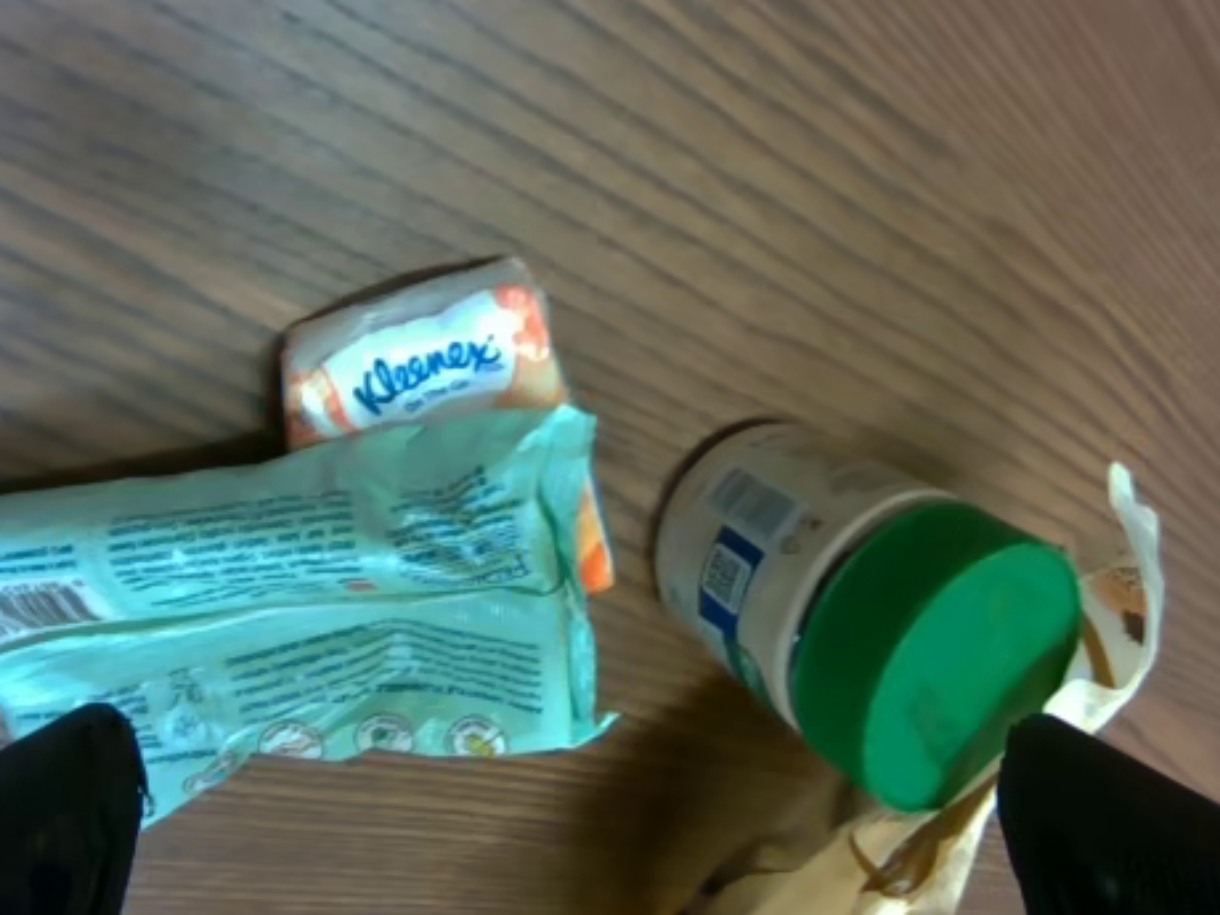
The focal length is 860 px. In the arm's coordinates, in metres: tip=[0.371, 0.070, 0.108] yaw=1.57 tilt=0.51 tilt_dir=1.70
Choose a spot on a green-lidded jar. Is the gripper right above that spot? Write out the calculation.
Green-lidded jar: at (881, 606)
Where the gripper would land: (406, 519)
Offset right in the picture ≈ 0.085 m
Offset up in the picture ≈ -0.025 m
Picture right, in the arm's axes = (cos(yaw), sin(yaw)) = (cos(1.57), sin(1.57)) = (0.001, 1.000)
Picture up, in the arm's axes = (-sin(yaw), cos(yaw)) = (-1.000, 0.001)
Move = offset right × picture right + offset up × picture up = 0.085 × (0.001, 1.000) + (-0.025) × (-1.000, 0.001) = (0.025, 0.085) m
Goal = tip + move = (0.371, 0.070) + (0.025, 0.085) = (0.396, 0.155) m
Distance to move = √(0.025² + 0.085²) = 0.089 m
Lined up (within 0.02 m)? 0.089 ≥ 0.02, so no
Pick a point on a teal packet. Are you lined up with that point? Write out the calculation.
Teal packet: at (316, 603)
Where the gripper would land: (406, 519)
Offset right in the picture ≈ -0.016 m
Offset up in the picture ≈ -0.016 m
Picture right, in the arm's axes = (cos(yaw), sin(yaw)) = (cos(1.57), sin(1.57)) = (0.001, 1.000)
Picture up, in the arm's axes = (-sin(yaw), cos(yaw)) = (-1.000, 0.001)
Move = offset right × picture right + offset up × picture up = -0.016 × (0.001, 1.000) + (-0.016) × (-1.000, 0.001) = (0.016, -0.016) m
Goal = tip + move = (0.371, 0.070) + (0.016, -0.016) = (0.387, 0.054) m
Distance to move = √(0.016² + (-0.016)²) = 0.023 m
Lined up (within 0.02 m)? 0.023 ≥ 0.02, so no
